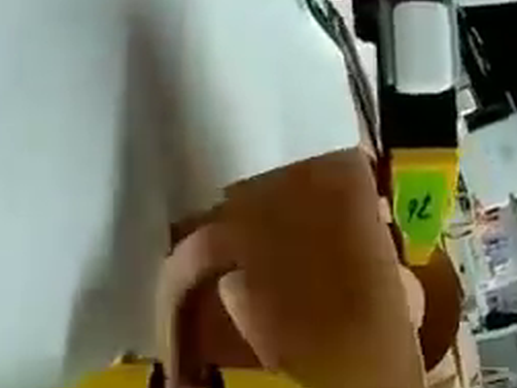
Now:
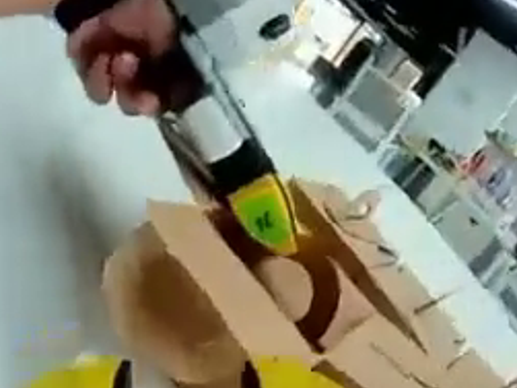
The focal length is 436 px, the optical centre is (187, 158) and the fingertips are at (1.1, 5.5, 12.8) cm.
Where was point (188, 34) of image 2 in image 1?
out of view
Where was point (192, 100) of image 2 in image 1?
out of view
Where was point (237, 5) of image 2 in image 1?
out of view
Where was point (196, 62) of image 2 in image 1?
out of view
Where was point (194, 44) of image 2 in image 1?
out of view
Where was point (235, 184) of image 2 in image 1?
[411, 140]
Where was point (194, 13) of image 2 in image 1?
out of view
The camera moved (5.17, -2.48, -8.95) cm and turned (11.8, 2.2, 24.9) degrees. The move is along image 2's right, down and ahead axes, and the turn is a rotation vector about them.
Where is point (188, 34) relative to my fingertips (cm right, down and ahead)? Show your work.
Match in image 1: out of view, so can't triangulate
Depth ≈ 23.4 cm
Right of the camera ≈ 0.1 cm
Down from the camera ≈ -6.9 cm
From the fingertips = (right, down, depth) - fingertips = (0.1, -6.9, 23.4) - (1.1, 5.5, 12.8) = (-1.0, -12.4, 10.6) cm
Between the fingers? no
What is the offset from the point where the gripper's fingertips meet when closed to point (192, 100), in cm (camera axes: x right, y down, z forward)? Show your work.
Match in image 1: out of view, so can't triangulate
Depth ≈ 22.7 cm
Right of the camera = (x - centre x) * depth / focal length = (192 - 187) * 22.7 / 436 = 0.3 cm
Down from the camera = (y - centre y) * depth / focal length = (100 - 158) * 22.7 / 436 = -3.0 cm
From the fingertips = (right, down, depth) - fingertips = (0.3, -3.0, 22.7) - (1.1, 5.5, 12.8) = (-0.8, -8.5, 9.9) cm
Between the fingers? no
